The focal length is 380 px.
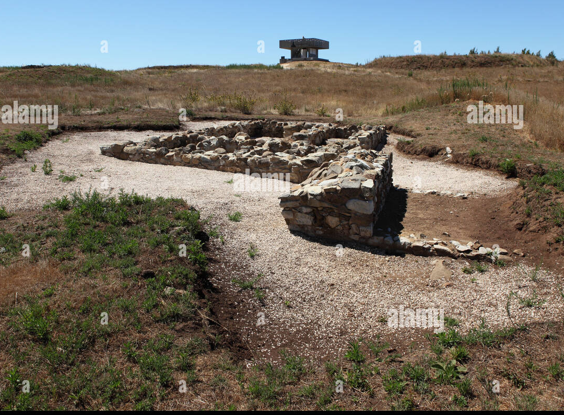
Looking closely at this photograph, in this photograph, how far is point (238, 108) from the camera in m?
20.8

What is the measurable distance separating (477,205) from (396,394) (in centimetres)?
582

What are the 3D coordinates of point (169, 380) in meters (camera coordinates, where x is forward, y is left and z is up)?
(3.26, 0.97, -1.49)

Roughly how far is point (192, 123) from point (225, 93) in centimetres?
843

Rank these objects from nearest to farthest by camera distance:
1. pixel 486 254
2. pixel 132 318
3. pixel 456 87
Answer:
pixel 132 318 → pixel 486 254 → pixel 456 87

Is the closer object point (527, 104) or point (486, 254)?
point (486, 254)

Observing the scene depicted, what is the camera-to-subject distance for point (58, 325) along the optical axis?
3.71 meters

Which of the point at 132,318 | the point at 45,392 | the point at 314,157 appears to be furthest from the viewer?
the point at 314,157

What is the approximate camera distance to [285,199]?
6626mm

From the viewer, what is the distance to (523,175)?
944 centimetres

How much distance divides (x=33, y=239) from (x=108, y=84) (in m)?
27.3

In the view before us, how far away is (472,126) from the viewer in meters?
14.1

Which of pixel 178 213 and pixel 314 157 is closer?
pixel 178 213

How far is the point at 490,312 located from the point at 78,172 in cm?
920

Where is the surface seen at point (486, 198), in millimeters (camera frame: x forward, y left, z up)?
(8418, -4335, 196)

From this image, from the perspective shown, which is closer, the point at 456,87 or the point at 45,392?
the point at 45,392

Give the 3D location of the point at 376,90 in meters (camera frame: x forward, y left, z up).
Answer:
(28.81, -6.95, 8.61)

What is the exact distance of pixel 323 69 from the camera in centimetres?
4302

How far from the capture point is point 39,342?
3505 millimetres

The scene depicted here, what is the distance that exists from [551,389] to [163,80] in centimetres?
3598

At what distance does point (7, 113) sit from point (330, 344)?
17.8m

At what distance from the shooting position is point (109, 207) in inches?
257

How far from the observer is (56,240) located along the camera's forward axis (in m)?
5.39
